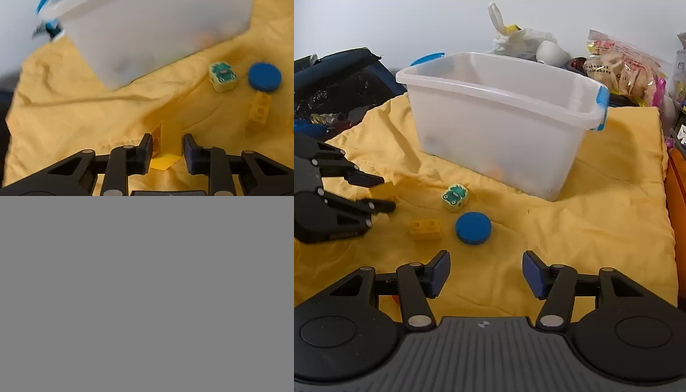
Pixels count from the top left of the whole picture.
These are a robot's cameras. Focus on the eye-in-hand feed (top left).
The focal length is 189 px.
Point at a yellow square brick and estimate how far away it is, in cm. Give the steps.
Location: (168, 136)
Endpoints: (165, 170), (168, 120)
Span in the image = sqrt((168 - 165)^2 + (170 - 120)^2) = 50 px
Physical span: about 4.0 cm
Depth = focal length * physical span / span in the image = 189 * 4.0 / 50 = 15.1 cm
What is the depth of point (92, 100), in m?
0.21
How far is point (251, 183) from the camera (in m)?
0.07
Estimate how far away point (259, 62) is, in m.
0.19
